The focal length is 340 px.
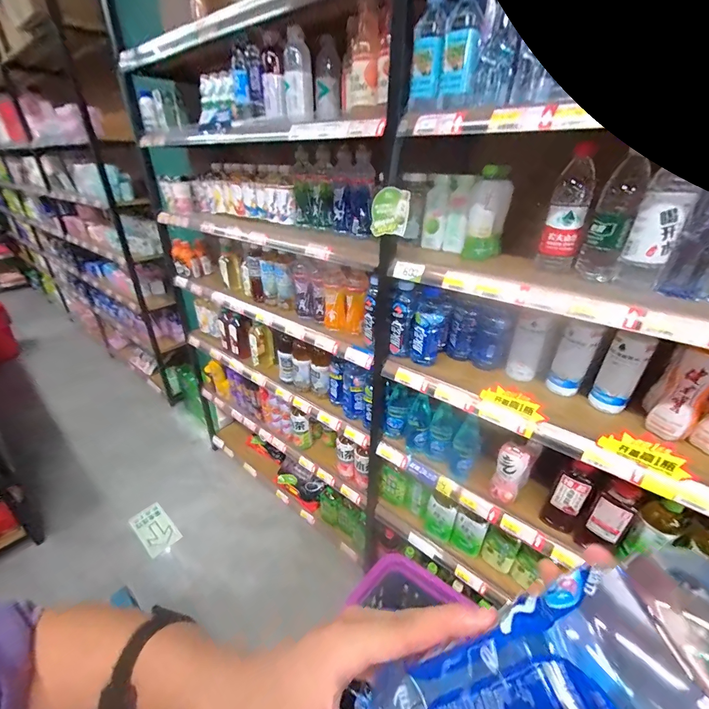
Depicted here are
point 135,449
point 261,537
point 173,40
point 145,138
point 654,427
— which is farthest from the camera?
point 135,449

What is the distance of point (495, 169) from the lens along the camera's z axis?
690mm

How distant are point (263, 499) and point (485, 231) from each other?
5.562 feet

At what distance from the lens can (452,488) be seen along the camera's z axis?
0.92 metres

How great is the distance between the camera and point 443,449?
946 mm

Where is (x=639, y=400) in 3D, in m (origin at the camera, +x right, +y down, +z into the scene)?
(0.599, 0.097, 0.712)

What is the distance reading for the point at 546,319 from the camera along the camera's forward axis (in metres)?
0.76

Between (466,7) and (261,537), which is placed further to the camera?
(261,537)

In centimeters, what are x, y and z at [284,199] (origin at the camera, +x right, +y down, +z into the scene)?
(-22.4, -49.2, 107.8)

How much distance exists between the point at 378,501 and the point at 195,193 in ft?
4.58

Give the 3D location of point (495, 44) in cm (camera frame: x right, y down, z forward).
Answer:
(22.2, -48.7, 53.3)

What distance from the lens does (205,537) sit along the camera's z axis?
5.802 feet

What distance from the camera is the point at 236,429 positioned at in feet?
7.05

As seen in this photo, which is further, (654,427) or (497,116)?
(654,427)

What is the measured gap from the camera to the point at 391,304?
2.845 feet

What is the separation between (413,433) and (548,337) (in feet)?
1.50

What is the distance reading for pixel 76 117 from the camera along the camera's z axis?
1695 millimetres

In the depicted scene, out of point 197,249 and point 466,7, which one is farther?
point 197,249

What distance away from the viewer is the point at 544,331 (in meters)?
0.77

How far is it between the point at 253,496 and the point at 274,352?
902 mm

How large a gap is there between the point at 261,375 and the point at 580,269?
1.17 metres

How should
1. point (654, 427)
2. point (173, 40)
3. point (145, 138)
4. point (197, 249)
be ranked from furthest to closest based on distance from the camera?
point (197, 249), point (145, 138), point (173, 40), point (654, 427)

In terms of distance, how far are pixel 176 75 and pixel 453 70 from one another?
893mm
